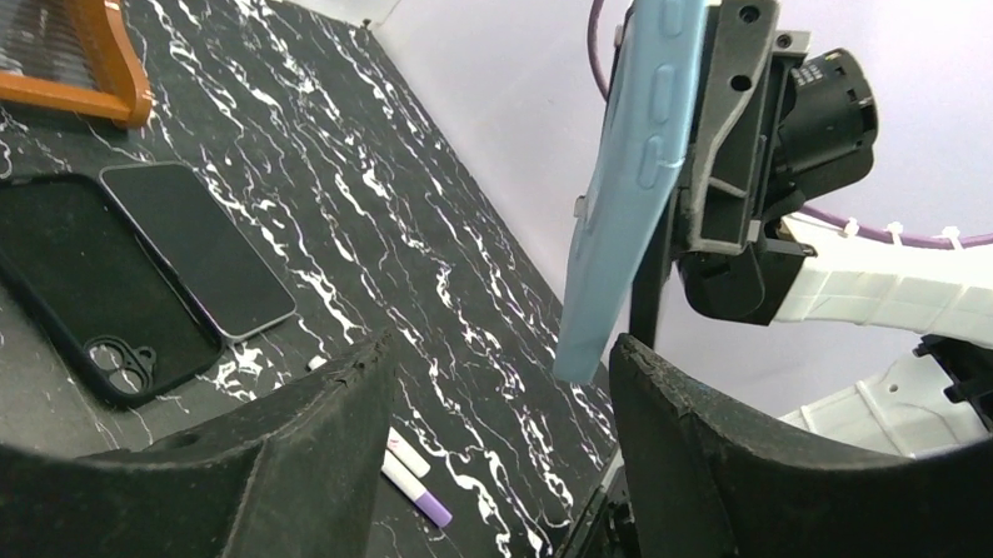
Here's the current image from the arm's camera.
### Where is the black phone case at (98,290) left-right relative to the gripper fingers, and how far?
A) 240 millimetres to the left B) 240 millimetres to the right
A) 240 millimetres to the left

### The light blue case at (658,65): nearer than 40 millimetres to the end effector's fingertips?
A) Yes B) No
B) No

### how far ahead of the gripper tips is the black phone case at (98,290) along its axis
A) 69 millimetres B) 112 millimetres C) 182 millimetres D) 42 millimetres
B) 112 millimetres

